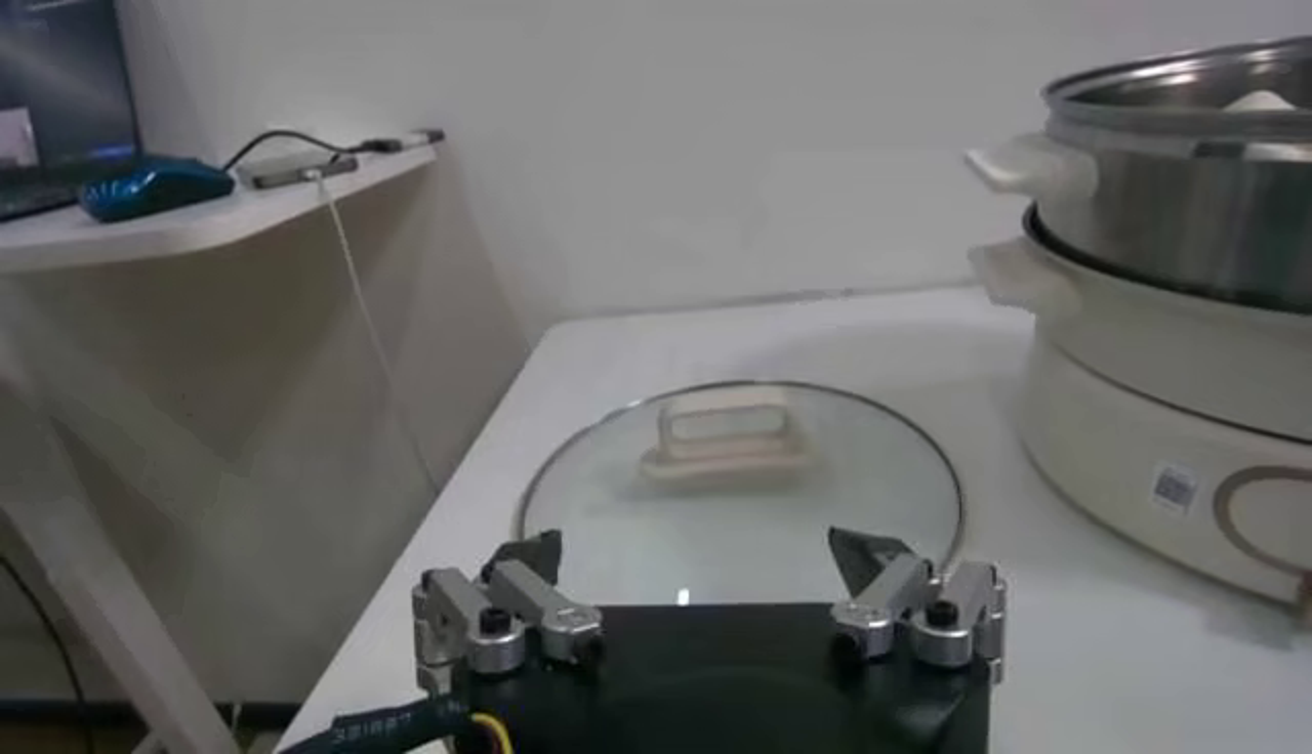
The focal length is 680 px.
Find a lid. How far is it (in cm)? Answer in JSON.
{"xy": [693, 492], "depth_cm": 44.6}
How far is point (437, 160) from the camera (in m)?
0.720
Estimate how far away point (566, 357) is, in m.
0.675
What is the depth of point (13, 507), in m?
0.835
